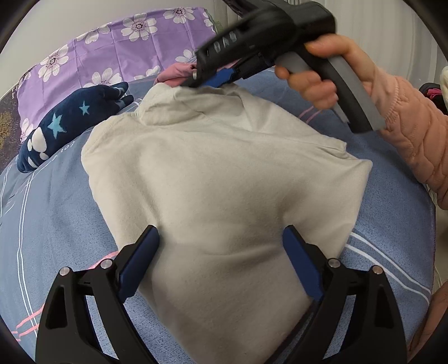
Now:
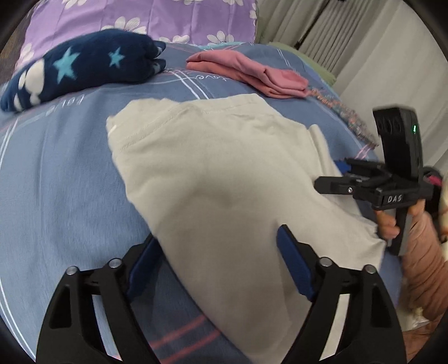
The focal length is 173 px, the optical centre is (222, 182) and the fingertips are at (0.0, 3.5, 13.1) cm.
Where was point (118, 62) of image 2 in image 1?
[86, 110]
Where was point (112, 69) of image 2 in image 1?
[86, 116]
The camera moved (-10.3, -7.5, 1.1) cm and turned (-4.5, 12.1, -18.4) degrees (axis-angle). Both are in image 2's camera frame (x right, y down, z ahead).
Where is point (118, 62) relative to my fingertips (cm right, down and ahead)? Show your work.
Same point in image 1: (86, 110)
Lens distortion: too large to triangulate
Estimated depth ≈ 15.4 cm
Right of the camera ≈ -13.7 cm
Down from the camera ≈ -15.7 cm
Offset = (right, down, depth) - fingertips = (-13.7, -15.7, 15.4) - (0.0, 3.5, 13.1) = (-13.7, -19.2, 2.3) cm
Would closing now pinch that exact spot? no
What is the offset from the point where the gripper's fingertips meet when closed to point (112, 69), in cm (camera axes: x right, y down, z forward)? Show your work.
Same point in image 1: (86, 116)
Lens distortion: too large to triangulate
Estimated depth ≈ 15.8 cm
Right of the camera ≈ -14.7 cm
Down from the camera ≈ -15.1 cm
Offset = (right, down, depth) - fingertips = (-14.7, -15.1, 15.8) - (0.0, 3.5, 13.1) = (-14.7, -18.6, 2.7) cm
Would closing now pinch that exact spot? no
